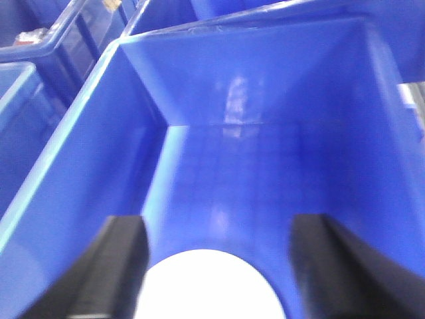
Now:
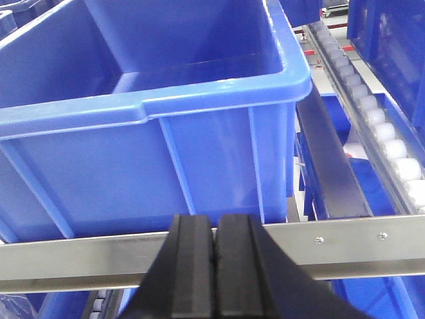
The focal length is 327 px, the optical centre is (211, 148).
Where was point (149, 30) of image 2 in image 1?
[205, 87]
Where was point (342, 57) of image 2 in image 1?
out of view
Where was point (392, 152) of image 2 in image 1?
out of view
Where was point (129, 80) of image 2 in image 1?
[178, 143]
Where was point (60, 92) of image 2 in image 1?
[100, 201]
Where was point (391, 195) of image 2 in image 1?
out of view
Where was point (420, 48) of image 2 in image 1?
out of view
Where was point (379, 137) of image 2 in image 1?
out of view
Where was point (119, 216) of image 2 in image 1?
out of view
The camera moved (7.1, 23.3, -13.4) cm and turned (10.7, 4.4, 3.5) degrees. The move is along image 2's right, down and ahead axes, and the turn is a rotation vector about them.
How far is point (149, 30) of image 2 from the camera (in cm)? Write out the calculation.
In image 1: (205, 87)
Lens distortion: small
Without the rotation = (205, 87) rotated by (-10.7, -4.4, -3.5) degrees = (178, 150)
Shift in y = 150 - 30 = 120 px
Pixels from centre = 150 - 148 = 2 px
Depth = (focal length * move down - pixels from centre * move ahead) / shift = (327 * 23.3 - 2 * (-13.4)) / 120 = (7619.1 - (-26.8)) / 120 = 7645.9 / 120 = 63.7 cm
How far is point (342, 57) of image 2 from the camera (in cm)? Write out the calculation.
In image 1: out of view, so can't triangulate
Estimated depth ~ 63.5 cm
